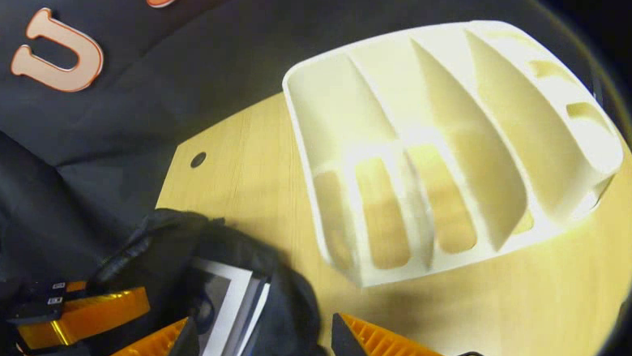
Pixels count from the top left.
(1) the bag near (268,341) or the shelf near (446,153) nearer to camera
[A] the bag [B] the shelf
Solution: [A]
(2) Which has the lower depth value, the spot at pixel (325,343) or the spot at pixel (155,169)?
[A] the spot at pixel (155,169) [B] the spot at pixel (325,343)
Solution: [B]
(3) Need the camera-distance difference: the spot at pixel (149,160) minus the spot at pixel (55,264).
[A] 30.9 cm [B] 15.0 cm
Solution: [A]
(4) Does the spot at pixel (87,104) lie beyond 20 cm of the camera?
[A] Yes [B] No
Solution: [A]
(5) The spot at pixel (151,150) is how far from the camera?
[A] 71.8 cm [B] 37.1 cm [C] 19.1 cm [D] 9.9 cm
Solution: [A]
